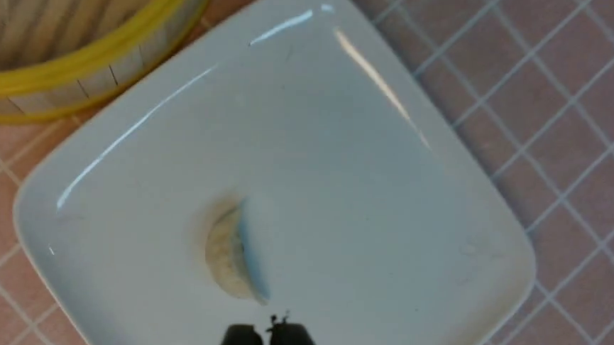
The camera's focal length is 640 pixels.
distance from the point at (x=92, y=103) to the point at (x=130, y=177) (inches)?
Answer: roughly 1.8 in
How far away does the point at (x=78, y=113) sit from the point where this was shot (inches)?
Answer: Maybe 14.4 in.
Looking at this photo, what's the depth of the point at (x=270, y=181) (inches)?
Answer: Roughly 14.9 in from the viewpoint.
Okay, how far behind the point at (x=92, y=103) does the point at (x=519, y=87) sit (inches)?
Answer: About 2.5 in.
